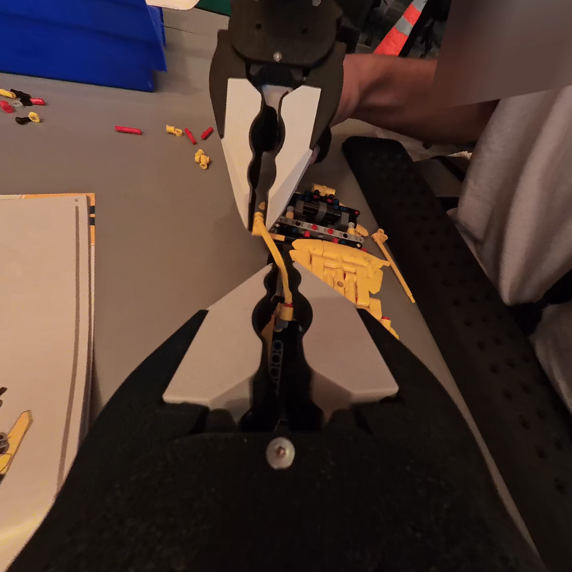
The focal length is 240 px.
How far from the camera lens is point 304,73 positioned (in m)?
0.168

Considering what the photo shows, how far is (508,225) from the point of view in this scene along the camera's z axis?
24.0cm

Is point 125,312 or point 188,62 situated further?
point 188,62

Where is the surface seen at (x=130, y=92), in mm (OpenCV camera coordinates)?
(-187, -232, 288)

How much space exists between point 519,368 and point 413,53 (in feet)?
13.025

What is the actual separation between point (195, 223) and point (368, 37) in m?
3.715

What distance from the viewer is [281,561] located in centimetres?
3.7

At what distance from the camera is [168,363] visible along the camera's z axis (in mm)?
73

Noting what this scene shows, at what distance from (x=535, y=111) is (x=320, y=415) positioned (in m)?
0.335

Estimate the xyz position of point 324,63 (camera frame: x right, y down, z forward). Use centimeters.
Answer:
(2.6, -14.9, 16.1)

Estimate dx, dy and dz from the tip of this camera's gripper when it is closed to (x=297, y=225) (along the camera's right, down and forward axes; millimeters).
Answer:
(10, -39, 56)

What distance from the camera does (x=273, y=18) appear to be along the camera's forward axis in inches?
6.24

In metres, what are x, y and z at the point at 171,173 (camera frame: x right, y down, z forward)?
(-0.119, -0.116, 0.248)

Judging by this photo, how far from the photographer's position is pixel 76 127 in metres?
0.244

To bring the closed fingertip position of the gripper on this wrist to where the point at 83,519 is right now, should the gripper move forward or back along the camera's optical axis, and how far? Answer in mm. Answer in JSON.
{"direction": "back", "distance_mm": 111}

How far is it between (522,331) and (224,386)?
32.1cm

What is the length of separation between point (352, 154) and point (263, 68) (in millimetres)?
195

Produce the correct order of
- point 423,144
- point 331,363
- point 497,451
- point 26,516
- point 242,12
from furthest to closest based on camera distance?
point 423,144
point 497,451
point 242,12
point 26,516
point 331,363

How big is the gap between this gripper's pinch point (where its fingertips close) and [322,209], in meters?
0.098

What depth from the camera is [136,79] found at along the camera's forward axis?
11.06 inches

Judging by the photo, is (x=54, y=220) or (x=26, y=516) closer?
(x=26, y=516)

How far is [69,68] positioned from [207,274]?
0.934 ft

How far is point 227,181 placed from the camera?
263mm

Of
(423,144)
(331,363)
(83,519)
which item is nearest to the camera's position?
(83,519)

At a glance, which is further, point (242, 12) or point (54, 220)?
point (54, 220)

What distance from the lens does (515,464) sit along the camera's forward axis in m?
0.185

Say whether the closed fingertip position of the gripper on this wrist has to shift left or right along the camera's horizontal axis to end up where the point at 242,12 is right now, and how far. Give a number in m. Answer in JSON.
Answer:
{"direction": "left", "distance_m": 0.029}
